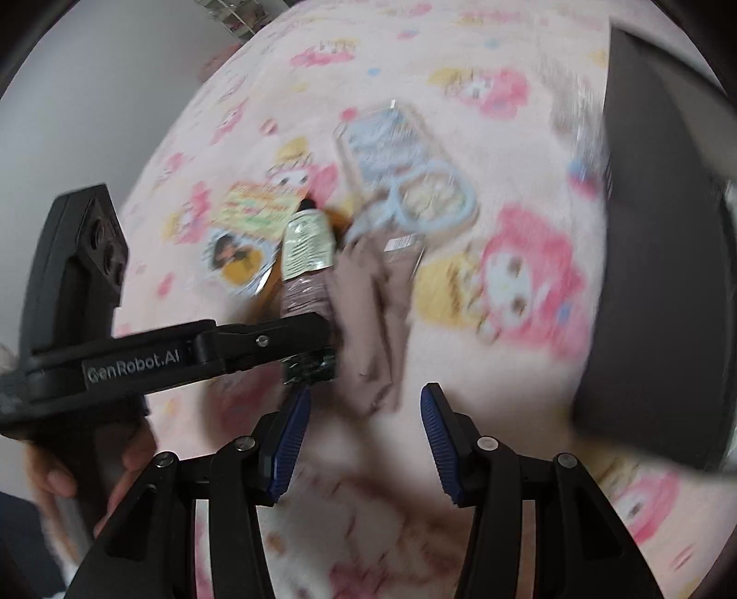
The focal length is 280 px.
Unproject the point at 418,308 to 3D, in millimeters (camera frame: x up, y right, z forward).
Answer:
(4, 31, 161)

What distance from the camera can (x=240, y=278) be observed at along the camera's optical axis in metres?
0.226

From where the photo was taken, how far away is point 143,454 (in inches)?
3.47

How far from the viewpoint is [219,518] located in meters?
0.046

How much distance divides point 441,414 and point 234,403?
0.522 ft

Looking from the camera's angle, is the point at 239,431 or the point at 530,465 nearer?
the point at 530,465

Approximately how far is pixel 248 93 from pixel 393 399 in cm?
44.0

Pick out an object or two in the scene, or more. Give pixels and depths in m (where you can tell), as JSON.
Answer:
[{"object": "box", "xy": [658, 230]}, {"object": "folded brown cloth", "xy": [373, 313], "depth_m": 0.155}]

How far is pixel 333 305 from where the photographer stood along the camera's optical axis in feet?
0.525

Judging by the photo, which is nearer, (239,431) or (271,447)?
(271,447)

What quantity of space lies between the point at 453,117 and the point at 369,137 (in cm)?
7.3

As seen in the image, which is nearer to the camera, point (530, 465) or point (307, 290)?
point (530, 465)

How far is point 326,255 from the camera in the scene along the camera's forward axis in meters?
0.168

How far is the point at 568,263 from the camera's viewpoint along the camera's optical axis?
0.421 feet

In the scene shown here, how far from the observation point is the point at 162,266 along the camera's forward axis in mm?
285

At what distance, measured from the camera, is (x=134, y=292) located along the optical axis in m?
0.299

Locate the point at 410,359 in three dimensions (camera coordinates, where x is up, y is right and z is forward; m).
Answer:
(-0.025, 0.026, 0.155)

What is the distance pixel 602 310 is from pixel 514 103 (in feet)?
0.601
